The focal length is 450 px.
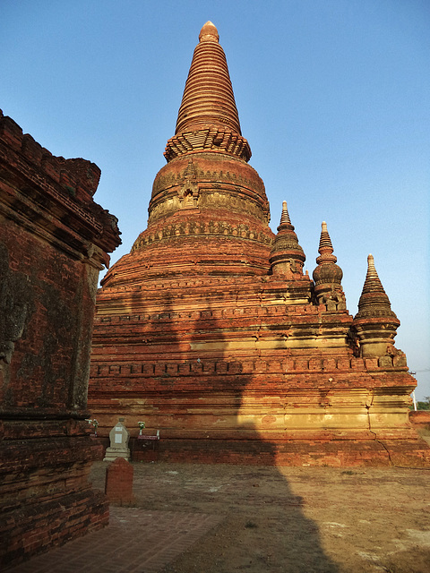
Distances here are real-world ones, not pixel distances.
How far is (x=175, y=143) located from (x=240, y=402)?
2283cm

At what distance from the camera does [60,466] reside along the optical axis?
6395mm

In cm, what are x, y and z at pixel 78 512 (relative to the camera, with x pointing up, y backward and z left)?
(-321, -638, 194)

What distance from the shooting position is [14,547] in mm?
5102

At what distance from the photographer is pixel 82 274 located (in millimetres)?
7773

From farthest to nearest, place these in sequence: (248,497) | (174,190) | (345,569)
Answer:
(174,190) → (248,497) → (345,569)

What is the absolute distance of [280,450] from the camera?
13.8 meters

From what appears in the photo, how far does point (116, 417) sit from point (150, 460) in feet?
7.16

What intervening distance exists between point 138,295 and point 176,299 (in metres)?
2.02

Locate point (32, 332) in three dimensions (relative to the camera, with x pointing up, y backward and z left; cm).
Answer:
(-66, -644, 262)

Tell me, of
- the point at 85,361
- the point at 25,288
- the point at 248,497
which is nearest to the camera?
the point at 25,288

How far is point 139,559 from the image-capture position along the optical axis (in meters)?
5.51

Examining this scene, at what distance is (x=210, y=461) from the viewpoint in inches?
548

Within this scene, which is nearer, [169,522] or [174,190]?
[169,522]

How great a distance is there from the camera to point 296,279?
20500 mm

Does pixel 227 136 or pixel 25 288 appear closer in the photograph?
pixel 25 288

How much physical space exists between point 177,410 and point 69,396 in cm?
855

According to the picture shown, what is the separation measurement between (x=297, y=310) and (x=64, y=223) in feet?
41.4

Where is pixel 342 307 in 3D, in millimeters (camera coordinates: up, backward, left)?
(-1006, -21438, -6101)

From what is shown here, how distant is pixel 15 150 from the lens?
6.09 m

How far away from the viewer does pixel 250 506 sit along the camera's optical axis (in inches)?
335

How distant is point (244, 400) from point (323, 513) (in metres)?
6.98
